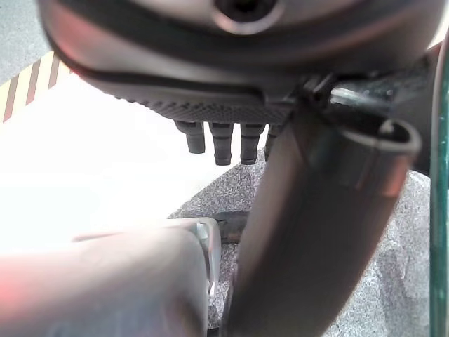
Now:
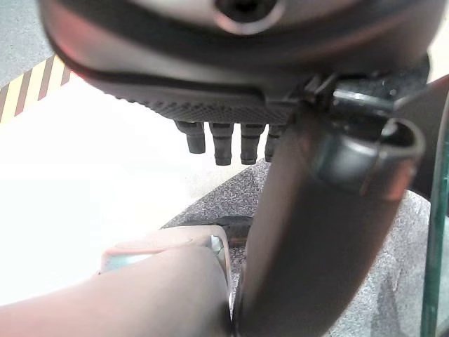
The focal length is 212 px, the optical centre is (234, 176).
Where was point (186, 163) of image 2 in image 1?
[179, 159]
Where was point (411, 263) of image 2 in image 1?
[419, 250]
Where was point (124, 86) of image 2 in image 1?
on the gripper
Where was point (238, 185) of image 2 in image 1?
[234, 179]
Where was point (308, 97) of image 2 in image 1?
on the gripper
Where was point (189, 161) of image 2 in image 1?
[181, 157]
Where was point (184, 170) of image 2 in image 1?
[177, 167]
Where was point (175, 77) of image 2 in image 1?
on the gripper
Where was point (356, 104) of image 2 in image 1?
moved
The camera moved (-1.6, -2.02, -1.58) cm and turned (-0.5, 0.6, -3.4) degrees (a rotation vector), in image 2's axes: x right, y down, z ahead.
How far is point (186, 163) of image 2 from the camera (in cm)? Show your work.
Match in image 1: (179, 159)
Lens distortion: small
Corrected for the turn = (179, 159) rotated by (0.5, -0.6, 3.4) degrees = (178, 154)
Parallax in y = 154 - 163 = -9 px, too small to triangulate
Estimated depth ≈ 51.5 cm
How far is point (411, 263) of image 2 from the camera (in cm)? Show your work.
Match in image 1: (419, 250)
Lens distortion: small
Corrected for the turn = (419, 250) rotated by (0.5, -0.6, 3.4) degrees = (410, 258)
Parallax in y = 258 - 263 = -5 px, too small to triangulate
Estimated depth ≈ 55.6 cm
